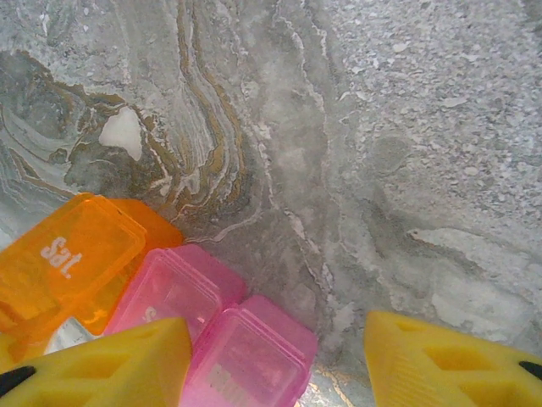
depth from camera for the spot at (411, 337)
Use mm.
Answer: 74mm, roughly.
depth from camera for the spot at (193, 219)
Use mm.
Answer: 119mm, roughly.
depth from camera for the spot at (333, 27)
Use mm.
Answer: 105mm, roughly.
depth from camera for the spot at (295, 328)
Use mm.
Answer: 100mm, roughly.
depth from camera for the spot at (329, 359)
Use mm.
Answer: 105mm, roughly.
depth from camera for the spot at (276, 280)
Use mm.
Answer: 110mm, roughly.
